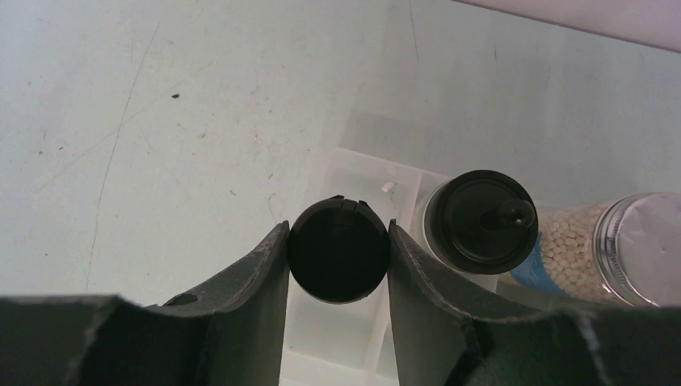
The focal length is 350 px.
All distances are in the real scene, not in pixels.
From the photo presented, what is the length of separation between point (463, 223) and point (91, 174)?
0.33 m

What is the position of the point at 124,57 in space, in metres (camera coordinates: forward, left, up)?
(0.335, 0.215, 0.133)

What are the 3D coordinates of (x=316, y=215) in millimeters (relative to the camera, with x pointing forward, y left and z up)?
(135, 10, -9)

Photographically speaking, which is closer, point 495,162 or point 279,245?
point 279,245

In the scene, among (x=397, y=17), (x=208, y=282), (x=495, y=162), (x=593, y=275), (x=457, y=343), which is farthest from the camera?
(x=397, y=17)

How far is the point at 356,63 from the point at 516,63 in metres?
0.16

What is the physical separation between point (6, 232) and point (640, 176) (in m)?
0.59

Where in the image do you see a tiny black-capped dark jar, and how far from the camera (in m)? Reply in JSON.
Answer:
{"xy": [337, 269], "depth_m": 0.133}

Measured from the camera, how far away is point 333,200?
0.457 feet

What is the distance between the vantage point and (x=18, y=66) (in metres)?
0.33

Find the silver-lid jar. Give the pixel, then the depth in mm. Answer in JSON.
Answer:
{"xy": [639, 242], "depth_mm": 158}

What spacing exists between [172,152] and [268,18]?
162 millimetres

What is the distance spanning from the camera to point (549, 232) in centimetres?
21.2

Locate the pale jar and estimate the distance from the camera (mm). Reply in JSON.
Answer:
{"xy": [483, 217], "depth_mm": 192}

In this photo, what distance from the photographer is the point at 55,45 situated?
0.34 metres

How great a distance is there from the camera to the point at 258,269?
0.310 feet

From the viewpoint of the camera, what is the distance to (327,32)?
0.34m

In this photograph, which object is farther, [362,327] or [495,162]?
[495,162]

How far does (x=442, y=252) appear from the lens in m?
0.21

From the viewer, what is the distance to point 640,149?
1.075 ft
